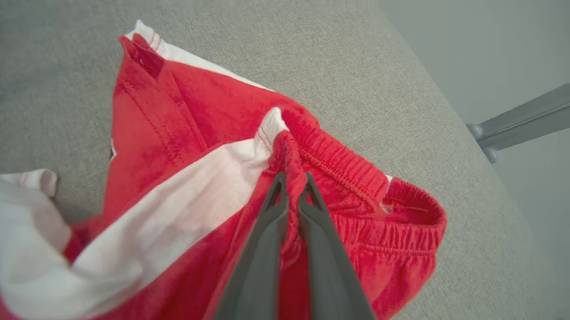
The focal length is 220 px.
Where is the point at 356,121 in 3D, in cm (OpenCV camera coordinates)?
(6.2, -3.3, 19.1)

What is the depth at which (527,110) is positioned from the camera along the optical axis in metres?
0.398

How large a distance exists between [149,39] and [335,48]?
0.160 metres

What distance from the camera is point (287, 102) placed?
0.507 feet

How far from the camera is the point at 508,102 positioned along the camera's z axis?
16.42 inches

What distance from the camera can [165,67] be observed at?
142mm

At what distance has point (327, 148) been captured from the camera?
121mm

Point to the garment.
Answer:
[187,177]

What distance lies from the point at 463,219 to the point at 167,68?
0.271m

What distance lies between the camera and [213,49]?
17.2cm

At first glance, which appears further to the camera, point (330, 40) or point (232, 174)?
point (330, 40)

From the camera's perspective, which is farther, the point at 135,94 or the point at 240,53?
the point at 240,53

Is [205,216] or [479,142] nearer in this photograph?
[205,216]

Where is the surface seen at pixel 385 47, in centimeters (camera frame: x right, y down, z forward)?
(11.6, -12.8, 25.0)

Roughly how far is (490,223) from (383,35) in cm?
23.3

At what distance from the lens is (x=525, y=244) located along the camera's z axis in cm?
22.5

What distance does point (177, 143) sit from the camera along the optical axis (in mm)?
124

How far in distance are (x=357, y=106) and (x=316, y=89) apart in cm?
4.1
